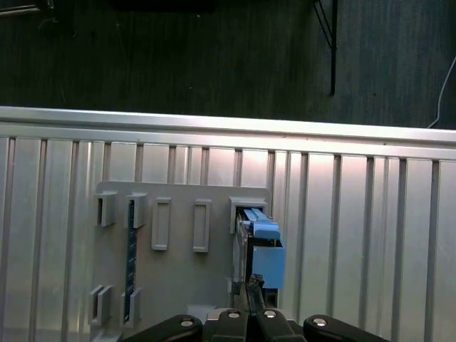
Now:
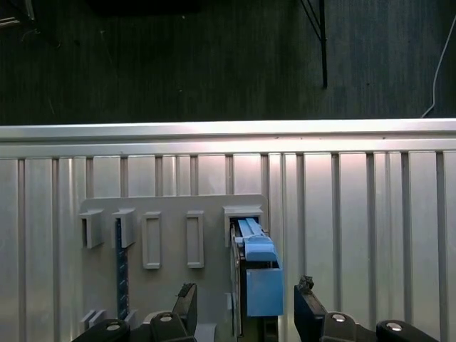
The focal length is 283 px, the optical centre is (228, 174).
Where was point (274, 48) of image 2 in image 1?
[285, 52]
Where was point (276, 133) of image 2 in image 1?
[284, 132]
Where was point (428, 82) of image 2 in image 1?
[434, 96]
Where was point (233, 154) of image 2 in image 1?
[242, 149]
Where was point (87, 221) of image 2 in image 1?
[103, 201]
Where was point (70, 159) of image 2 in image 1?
[89, 143]
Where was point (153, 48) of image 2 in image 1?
[167, 44]
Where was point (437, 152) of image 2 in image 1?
[434, 160]
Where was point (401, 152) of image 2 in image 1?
[400, 158]
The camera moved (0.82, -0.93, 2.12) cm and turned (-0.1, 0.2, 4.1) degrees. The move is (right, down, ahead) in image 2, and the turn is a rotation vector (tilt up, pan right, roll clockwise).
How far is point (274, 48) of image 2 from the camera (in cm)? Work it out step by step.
In image 1: (285, 52)
Lens distortion: small
Without the rotation = (285, 52) rotated by (0.1, -0.2, -4.1) degrees = (275, 48)
Parallax in x = 275 - 274 = 1 px, too small to triangulate
Estimated depth ≈ 114.6 cm
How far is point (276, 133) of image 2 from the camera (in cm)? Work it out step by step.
In image 1: (284, 132)
Lens distortion: small
Without the rotation = (284, 132) rotated by (0.1, -0.2, -4.1) degrees = (280, 128)
Parallax in y = 128 - 133 = -5 px, too small to triangulate
Estimated depth ≈ 31.6 cm
